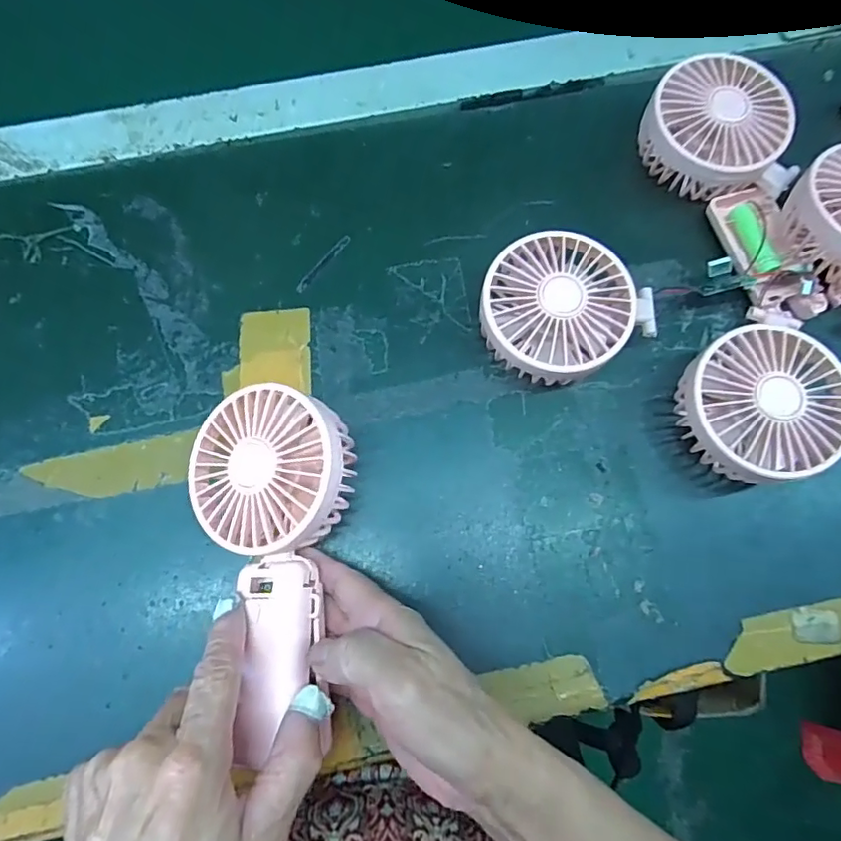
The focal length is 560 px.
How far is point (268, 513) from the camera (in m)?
0.261
